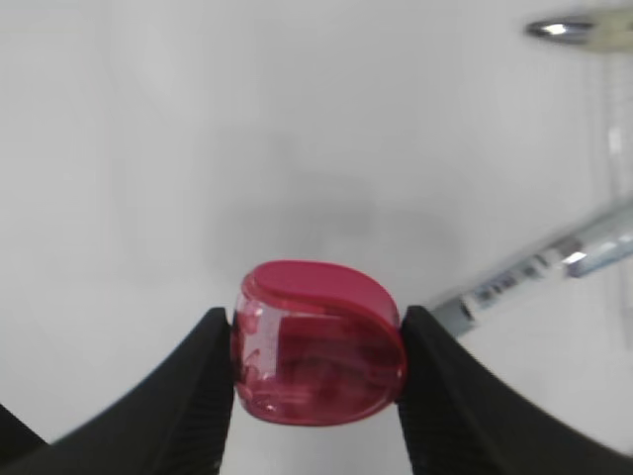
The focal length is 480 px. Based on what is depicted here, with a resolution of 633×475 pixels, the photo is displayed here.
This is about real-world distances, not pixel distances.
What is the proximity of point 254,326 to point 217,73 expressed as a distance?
0.091m

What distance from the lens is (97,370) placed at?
202 mm

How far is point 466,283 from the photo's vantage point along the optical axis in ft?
0.567

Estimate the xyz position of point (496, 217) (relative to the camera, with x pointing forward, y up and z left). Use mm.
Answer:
(170, 1, -62)

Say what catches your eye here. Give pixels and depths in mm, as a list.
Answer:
- pencil sharpener (318, 343): 109 mm
- pen (539, 265): 166 mm

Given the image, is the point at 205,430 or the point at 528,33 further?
the point at 528,33

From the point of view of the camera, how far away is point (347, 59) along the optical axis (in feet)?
0.513

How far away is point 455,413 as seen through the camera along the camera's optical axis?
0.243ft

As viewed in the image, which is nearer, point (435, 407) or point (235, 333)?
point (435, 407)

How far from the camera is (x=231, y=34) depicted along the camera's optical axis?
0.156 meters

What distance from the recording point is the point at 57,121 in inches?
6.69

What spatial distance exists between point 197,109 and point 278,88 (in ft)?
0.094

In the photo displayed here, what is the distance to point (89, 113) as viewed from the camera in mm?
168

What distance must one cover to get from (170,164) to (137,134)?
0.049 ft

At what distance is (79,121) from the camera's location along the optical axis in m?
0.169

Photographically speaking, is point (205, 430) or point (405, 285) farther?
point (405, 285)

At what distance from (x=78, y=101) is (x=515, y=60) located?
5.69 inches

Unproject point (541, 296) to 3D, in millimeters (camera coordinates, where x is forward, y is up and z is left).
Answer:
(179, -28, -82)
